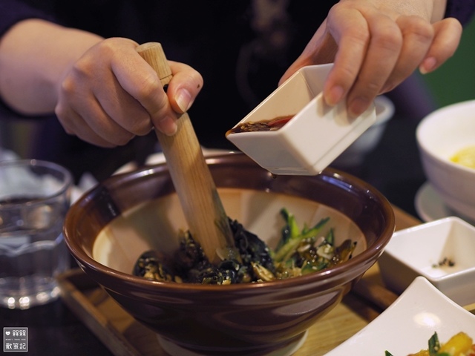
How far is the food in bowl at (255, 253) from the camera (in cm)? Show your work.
Endpoints: (140, 277), (353, 240)
Actual size: about 13.5 cm
Size in pixels = sqrt((353 - 140)^2 + (277 - 240)^2) = 216 px
Focal length: about 960 px
Distance from the camera = focal length * actual size / size in pixels = 960 * 13.5 / 216 = 60.0 cm
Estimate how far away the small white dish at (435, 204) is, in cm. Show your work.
Endpoints: (424, 183), (451, 215)
Actual size: about 3.3 cm
Size in pixels = sqrt((451 - 424)^2 + (215 - 183)^2) = 42 px
Distance from the camera = focal length * actual size / size in pixels = 960 * 3.3 / 42 = 75.4 cm
